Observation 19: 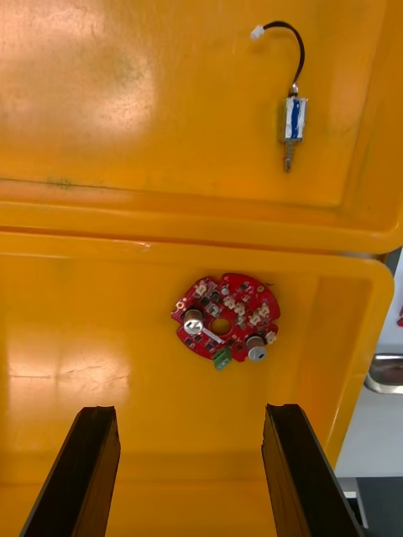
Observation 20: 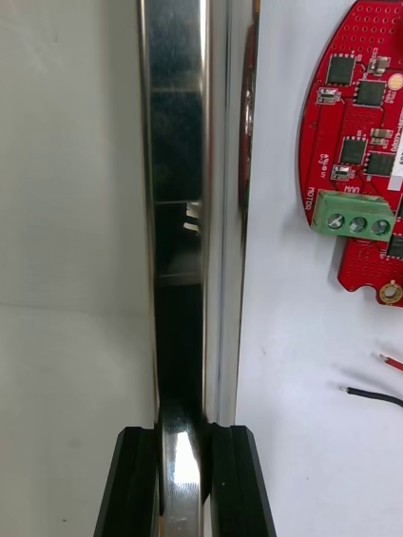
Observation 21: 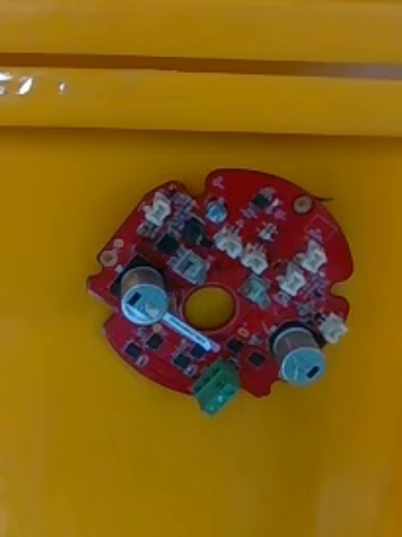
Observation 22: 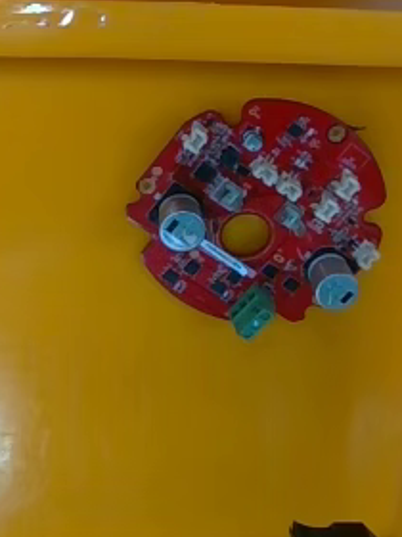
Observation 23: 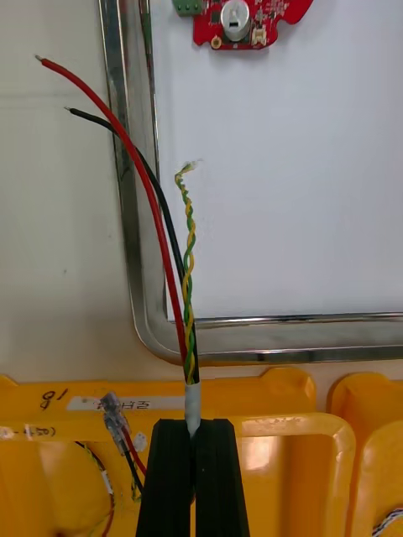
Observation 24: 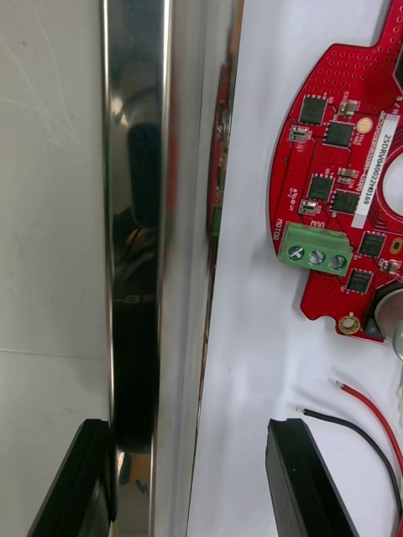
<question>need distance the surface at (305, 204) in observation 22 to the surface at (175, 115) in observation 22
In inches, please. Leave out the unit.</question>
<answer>2.3</answer>
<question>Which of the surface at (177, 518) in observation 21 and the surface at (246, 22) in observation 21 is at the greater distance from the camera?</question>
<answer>surface at (177, 518) in observation 21</answer>
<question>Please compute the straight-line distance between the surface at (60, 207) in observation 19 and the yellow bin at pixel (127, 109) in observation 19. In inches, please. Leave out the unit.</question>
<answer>3.7</answer>
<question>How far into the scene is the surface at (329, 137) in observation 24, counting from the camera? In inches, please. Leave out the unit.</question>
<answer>3.2</answer>
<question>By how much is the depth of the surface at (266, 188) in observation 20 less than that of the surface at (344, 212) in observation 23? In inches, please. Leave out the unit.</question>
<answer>5.3</answer>
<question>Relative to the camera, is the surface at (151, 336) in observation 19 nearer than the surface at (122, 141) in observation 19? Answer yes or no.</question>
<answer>No.</answer>
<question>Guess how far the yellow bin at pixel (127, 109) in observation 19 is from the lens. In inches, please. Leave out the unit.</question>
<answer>9.4</answer>
